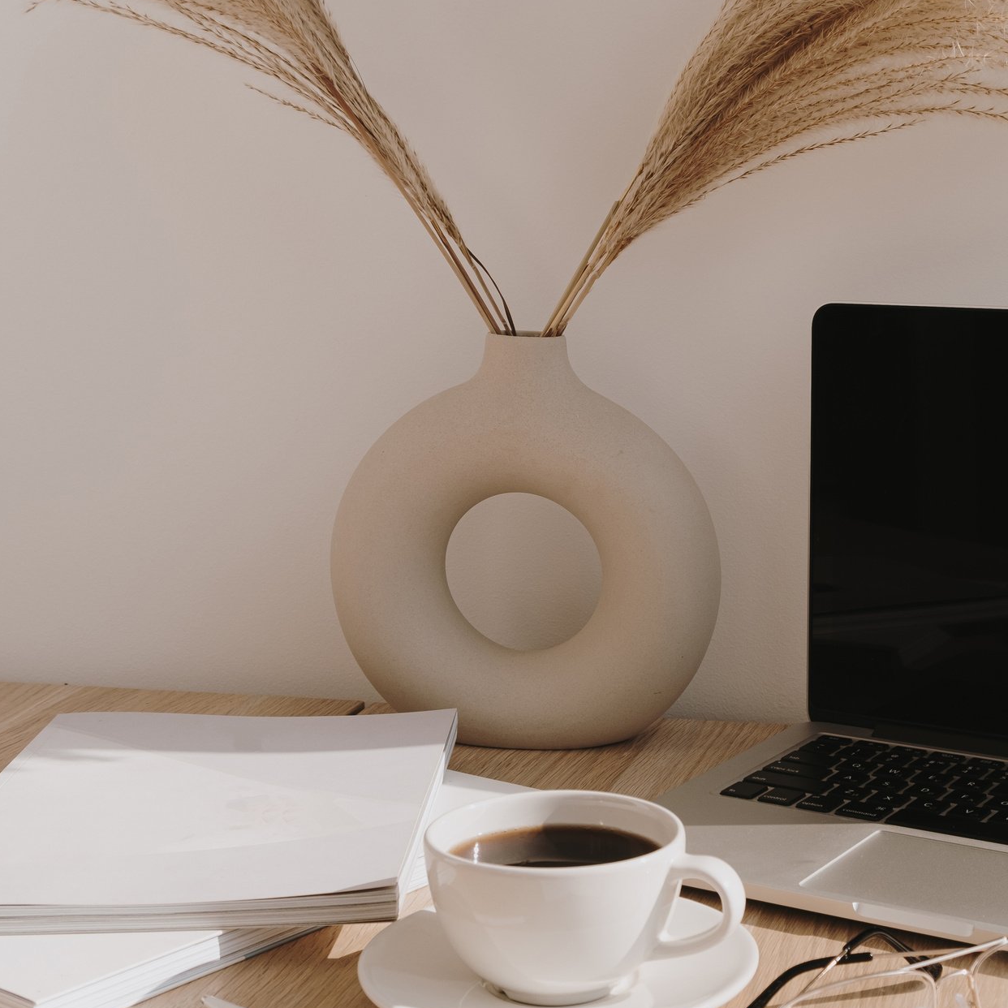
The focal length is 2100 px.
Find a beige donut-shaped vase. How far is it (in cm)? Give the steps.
Position in the image: (570, 472)
Edge pixels: (424, 403), (643, 727)
Span in the image = sqrt((643 - 424)**2 + (727 - 403)**2) = 391 px
Actual span ~ 20.0 cm
Depth = focal length * actual span / span in the image = 2100 * 20.0 / 391 = 107.4 cm
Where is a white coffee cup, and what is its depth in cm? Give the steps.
Position in the image: (570, 900)
Edge pixels: (432, 894), (745, 900)
Span in the image = sqrt((745 - 432)**2 + (900 - 894)**2) = 313 px
Actual span ~ 10.9 cm
Depth = focal length * actual span / span in the image = 2100 * 10.9 / 313 = 73.1 cm
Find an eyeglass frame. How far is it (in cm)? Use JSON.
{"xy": [856, 954], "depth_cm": 78.0}
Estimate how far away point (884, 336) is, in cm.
103.3
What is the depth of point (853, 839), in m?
0.897
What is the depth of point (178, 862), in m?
0.840
